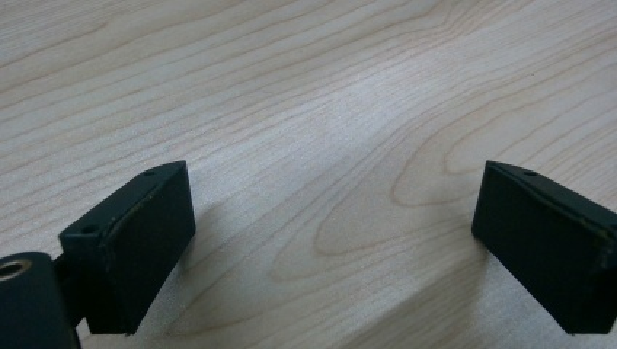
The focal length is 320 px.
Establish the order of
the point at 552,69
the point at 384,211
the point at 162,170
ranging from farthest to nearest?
1. the point at 552,69
2. the point at 384,211
3. the point at 162,170

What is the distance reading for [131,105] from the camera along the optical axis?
11.4cm

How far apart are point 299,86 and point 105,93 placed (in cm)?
7.2

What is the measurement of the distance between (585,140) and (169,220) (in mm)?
144

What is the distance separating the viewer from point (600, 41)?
0.139 meters

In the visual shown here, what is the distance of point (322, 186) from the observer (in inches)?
4.07

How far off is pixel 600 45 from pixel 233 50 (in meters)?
0.159

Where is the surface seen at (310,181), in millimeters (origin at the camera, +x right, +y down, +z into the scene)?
(1, 2, 104)

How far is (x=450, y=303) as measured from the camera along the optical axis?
89 mm

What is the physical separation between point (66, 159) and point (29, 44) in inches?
2.40

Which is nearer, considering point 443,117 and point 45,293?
point 45,293

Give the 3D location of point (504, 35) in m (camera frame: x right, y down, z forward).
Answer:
(0.087, -0.062, 0.139)

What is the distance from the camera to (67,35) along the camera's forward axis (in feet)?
0.423

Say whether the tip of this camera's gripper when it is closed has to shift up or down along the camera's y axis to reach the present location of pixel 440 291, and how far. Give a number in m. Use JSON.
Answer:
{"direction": "down", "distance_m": 0.026}

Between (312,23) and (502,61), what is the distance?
0.082m

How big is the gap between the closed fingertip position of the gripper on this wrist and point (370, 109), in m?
0.035

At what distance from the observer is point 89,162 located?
104mm

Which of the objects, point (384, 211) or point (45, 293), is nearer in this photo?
point (45, 293)

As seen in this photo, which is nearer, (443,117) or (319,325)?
(319,325)

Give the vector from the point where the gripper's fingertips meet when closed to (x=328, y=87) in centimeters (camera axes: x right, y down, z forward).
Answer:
(-0.2, -4.1, 0.8)

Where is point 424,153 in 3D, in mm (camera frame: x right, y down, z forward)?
(40, -8, 111)

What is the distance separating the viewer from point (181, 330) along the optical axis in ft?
0.275

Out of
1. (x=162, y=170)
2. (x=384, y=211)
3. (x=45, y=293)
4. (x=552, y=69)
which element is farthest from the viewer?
(x=552, y=69)

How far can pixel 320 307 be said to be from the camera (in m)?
0.087

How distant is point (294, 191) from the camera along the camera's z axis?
0.102m

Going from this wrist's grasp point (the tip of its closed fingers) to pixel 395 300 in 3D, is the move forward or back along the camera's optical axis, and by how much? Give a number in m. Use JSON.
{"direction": "back", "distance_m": 0.024}
